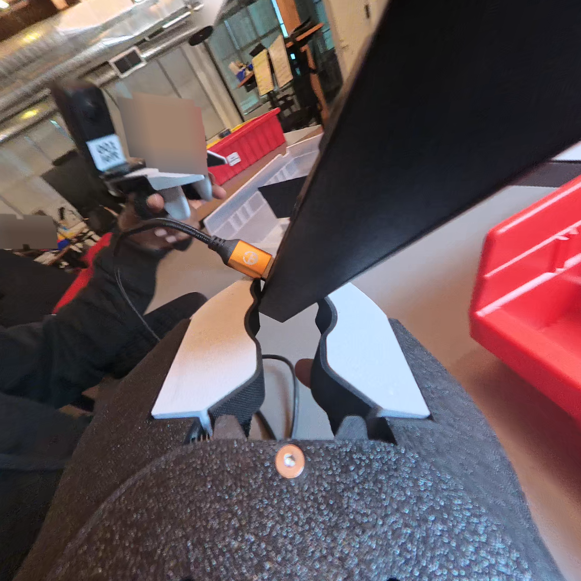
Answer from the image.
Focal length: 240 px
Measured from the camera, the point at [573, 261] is 0.15 metres away.
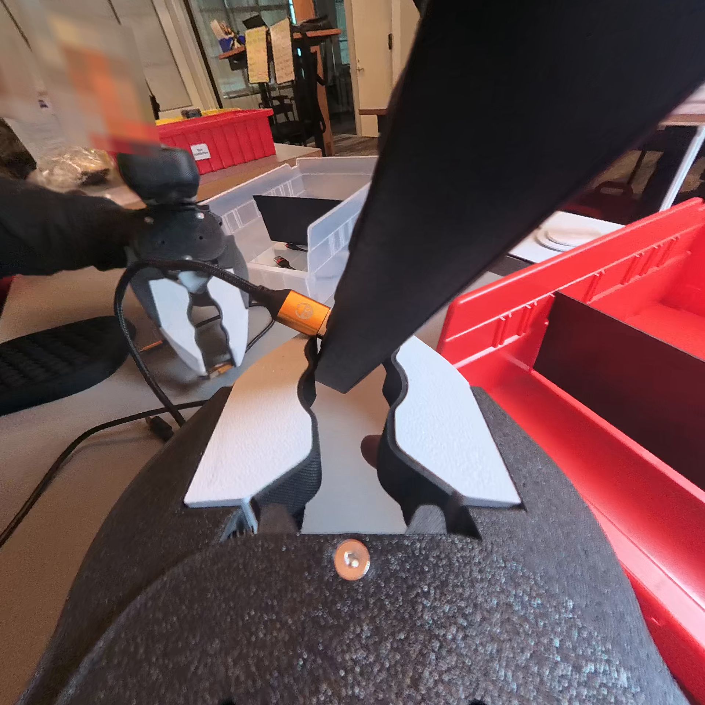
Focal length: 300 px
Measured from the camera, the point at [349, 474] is 0.21 metres away.
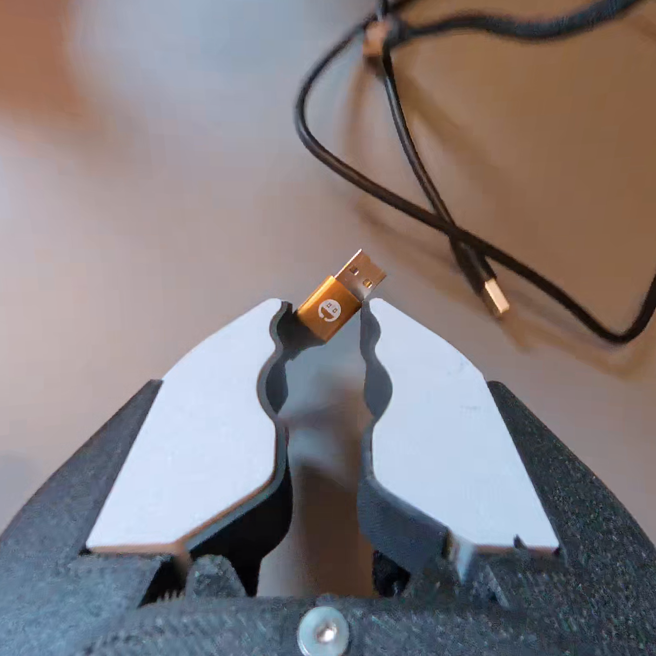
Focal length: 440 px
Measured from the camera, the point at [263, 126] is 0.18 metres away.
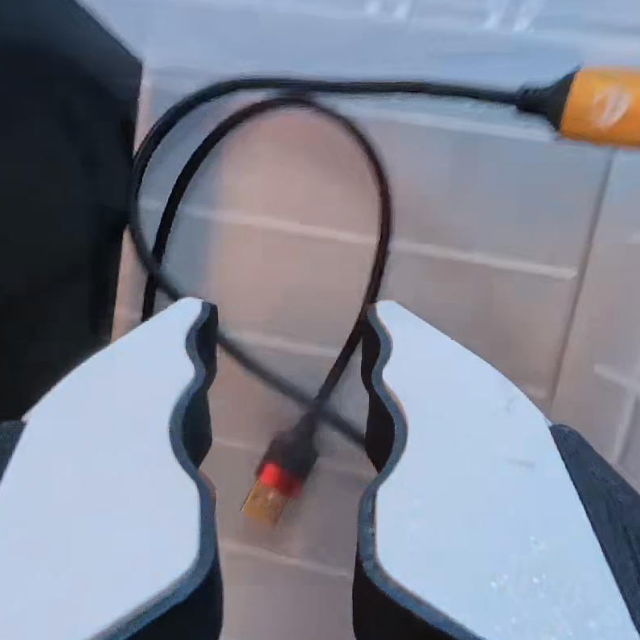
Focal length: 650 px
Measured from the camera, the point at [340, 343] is 0.19 metres away.
